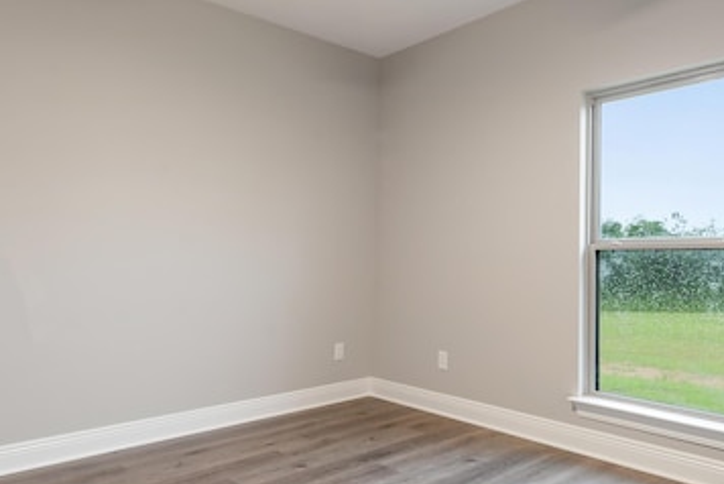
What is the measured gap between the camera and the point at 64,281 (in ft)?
10.00

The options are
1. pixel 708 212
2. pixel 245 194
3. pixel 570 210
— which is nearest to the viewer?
pixel 708 212

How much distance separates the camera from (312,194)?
409cm

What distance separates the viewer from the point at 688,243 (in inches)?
106

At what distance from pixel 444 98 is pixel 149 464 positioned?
3.00 m

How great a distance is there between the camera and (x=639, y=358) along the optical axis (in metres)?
2.86

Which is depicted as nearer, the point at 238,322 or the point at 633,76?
the point at 633,76

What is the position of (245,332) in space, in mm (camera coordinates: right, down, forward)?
(-771, 627, 3682)

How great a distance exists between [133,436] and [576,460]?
2.54 metres

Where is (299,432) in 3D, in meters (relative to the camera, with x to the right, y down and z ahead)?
(-0.38, 1.22, 3.37)

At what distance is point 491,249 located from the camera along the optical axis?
3.56 meters

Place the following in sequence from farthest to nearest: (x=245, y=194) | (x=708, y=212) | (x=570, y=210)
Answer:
1. (x=245, y=194)
2. (x=570, y=210)
3. (x=708, y=212)

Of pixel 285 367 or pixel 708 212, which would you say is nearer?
pixel 708 212

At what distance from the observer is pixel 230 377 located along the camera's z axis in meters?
3.59

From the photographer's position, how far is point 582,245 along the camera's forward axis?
10.1ft

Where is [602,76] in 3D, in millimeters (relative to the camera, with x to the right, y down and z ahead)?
(1349, -905, 3033)

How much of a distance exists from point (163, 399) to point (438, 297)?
1.93 m

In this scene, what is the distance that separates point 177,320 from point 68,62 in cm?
152

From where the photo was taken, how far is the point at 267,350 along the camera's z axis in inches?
148

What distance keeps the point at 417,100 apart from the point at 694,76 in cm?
192

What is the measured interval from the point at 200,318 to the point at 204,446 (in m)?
0.80

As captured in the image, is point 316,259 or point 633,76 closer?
point 633,76

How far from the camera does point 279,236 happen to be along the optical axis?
12.8 feet
